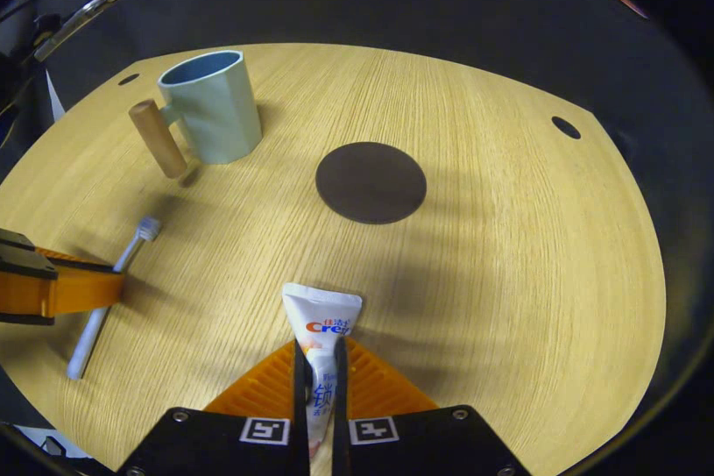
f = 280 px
Q1. Determine whether the dark round coaster is narrower than 170 mm. Write 1 for yes and 0 for no.
A1. 1

Q2. Any idea how far the light blue toothbrush at (137, 240) is from the dark round coaster at (371, 182)?
A2. ~180 mm

Q3. Which object, the pale blue cup or the white toothpaste tube, has more distance to the camera?
A3. The pale blue cup

Q4. Who is nearer to the camera, the wooden handle or the dark round coaster?
A4. The wooden handle

